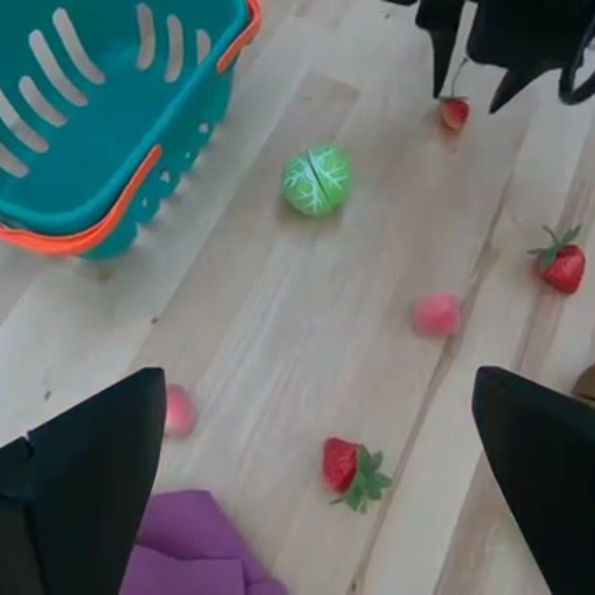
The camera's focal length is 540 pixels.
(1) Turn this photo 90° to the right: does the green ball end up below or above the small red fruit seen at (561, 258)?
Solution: above
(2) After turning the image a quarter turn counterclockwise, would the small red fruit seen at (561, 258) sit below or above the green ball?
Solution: above
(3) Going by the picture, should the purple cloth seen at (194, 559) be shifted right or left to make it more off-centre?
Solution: left
